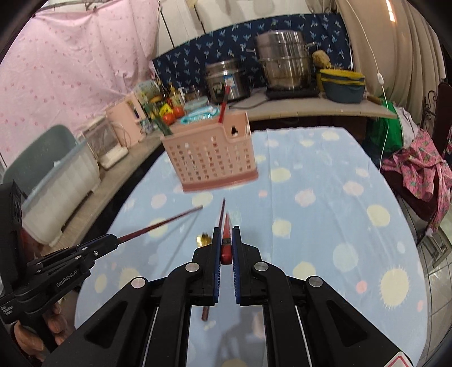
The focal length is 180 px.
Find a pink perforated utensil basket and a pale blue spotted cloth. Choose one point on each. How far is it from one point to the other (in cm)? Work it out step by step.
Pink perforated utensil basket: at (209, 154), depth ≈ 35.4 cm
Pale blue spotted cloth: at (321, 212), depth ≈ 27.6 cm
Offset across the image ≈ 23.0 cm
Depth offset = 35.4 - 27.6 = 7.8 cm
Distance = √(offset across the image² + depth offset²) = √(23.0² + 7.8²) = 24.3 cm
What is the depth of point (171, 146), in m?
0.345
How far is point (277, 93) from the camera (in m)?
0.748
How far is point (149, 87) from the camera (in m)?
1.070
